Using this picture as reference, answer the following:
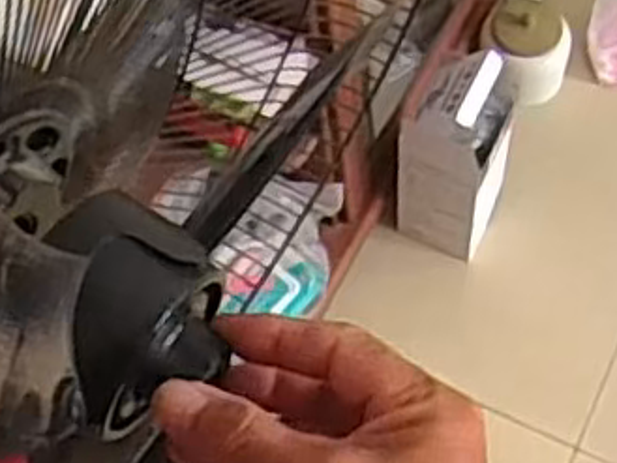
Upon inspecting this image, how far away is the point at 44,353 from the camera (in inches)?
13.52

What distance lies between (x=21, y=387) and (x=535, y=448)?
3.963ft

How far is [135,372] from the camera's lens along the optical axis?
1.206 ft

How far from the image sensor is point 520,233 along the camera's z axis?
1639mm

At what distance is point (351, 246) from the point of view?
4.923ft

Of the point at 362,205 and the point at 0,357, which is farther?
the point at 362,205

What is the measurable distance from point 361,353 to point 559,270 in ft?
4.164

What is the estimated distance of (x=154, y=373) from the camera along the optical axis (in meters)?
0.369

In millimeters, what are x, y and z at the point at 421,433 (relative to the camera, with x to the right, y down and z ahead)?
(35, 62, 349)

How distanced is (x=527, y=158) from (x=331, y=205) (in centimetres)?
41.4

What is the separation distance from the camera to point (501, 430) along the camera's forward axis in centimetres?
149.3

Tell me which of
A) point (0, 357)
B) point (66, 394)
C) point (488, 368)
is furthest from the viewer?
point (488, 368)

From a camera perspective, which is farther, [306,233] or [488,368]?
[488,368]

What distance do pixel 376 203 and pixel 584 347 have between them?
0.343m

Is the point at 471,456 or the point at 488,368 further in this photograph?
the point at 488,368

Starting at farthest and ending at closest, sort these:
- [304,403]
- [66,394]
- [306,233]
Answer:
1. [306,233]
2. [304,403]
3. [66,394]

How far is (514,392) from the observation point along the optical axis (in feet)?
4.945

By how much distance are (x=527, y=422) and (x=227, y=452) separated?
1.178 meters

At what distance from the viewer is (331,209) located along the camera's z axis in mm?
1394

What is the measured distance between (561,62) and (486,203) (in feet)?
0.805

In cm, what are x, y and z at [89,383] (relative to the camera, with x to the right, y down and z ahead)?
(-6.8, 4.7, 36.4)

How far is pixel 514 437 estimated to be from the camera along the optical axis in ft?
4.840

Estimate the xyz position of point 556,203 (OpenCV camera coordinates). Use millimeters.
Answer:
(361, -41, 1632)
